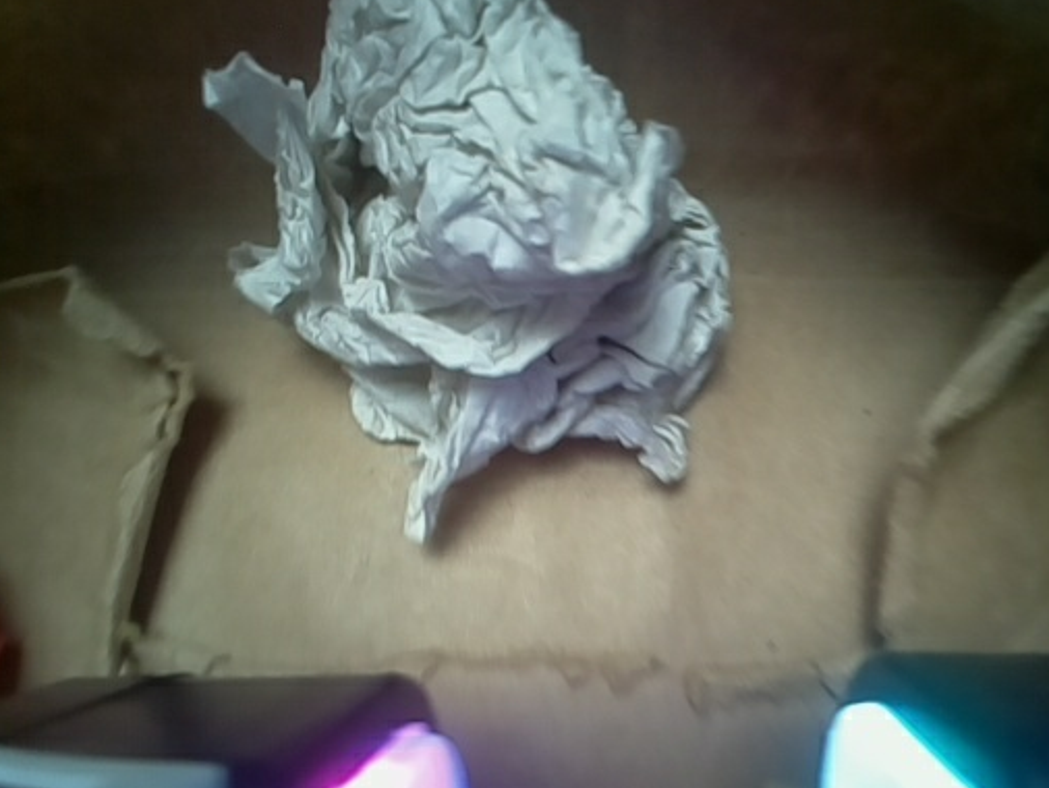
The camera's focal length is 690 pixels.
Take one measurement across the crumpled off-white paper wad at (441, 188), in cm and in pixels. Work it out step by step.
True size ≈ 6.1 cm
Edges: (328, 24), (617, 444)
Size in the image = √((617 - 328)² + (444 - 24)²) = 510 px
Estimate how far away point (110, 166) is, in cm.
10.4
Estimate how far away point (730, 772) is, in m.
0.10
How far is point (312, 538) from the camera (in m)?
0.10
